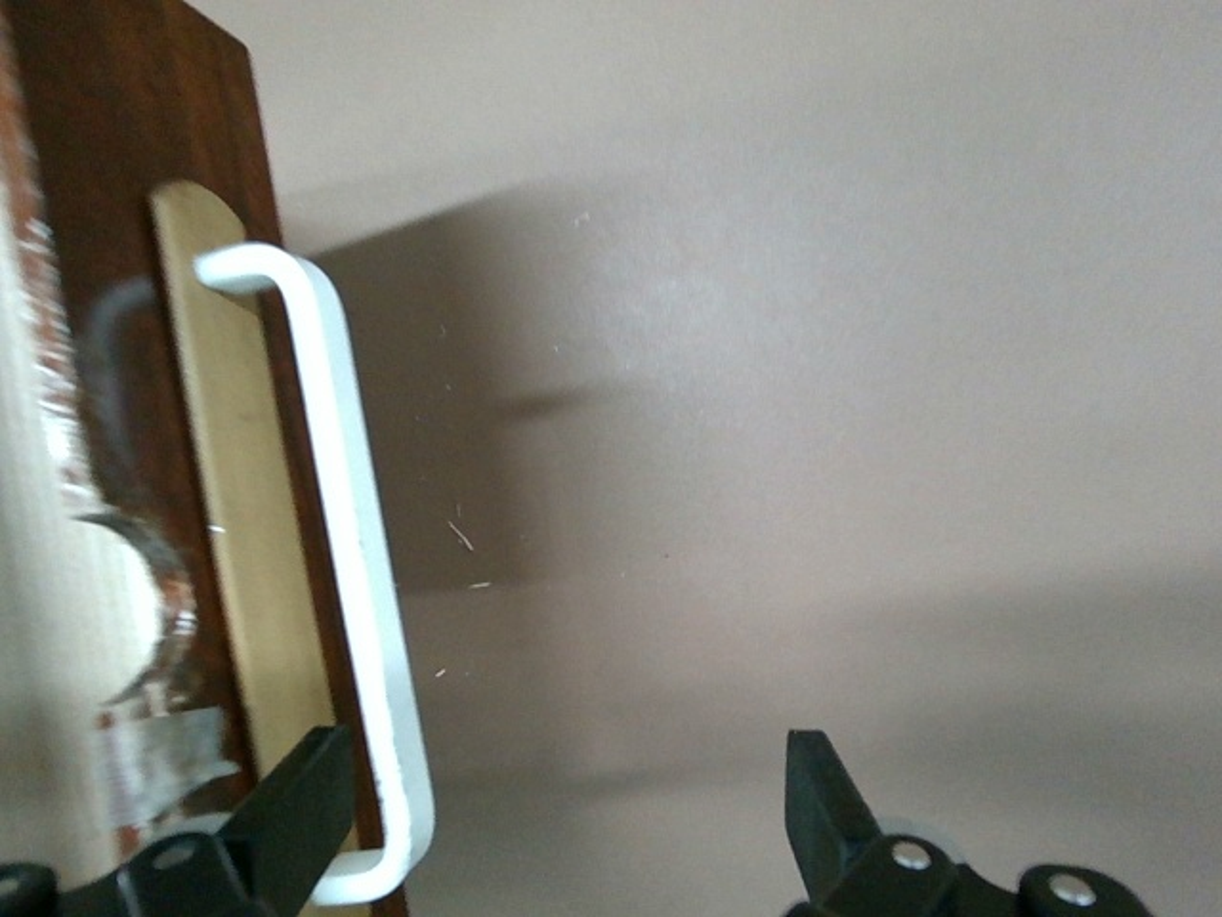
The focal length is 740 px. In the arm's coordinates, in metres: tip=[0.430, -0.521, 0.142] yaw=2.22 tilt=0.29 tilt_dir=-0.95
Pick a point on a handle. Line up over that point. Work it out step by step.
Handle: at (346, 572)
Where the gripper would land: (697, 584)
Error right in the picture ~ -0.052 m
Error up in the picture ~ 0.038 m
Picture right, in the arm's axes = (cos(yaw), sin(yaw)) = (cos(2.22), sin(2.22)) = (-0.605, 0.797)
Picture up, in the arm's axes = (-sin(yaw), cos(yaw)) = (-0.797, -0.605)
Move = error right * picture right + error up * picture up = -0.052 * (-0.605, 0.797) + 0.038 * (-0.797, -0.605) = (0.001, -0.064) m
New position = tip + move = (0.430, -0.521) + (0.001, -0.064) = (0.431, -0.585) m
Distance to move = sqrt(0.001**2 + (-0.064)**2) = 0.064 m
Lined up before moving (within 0.02 m)? 0.064 >= 0.02, so no
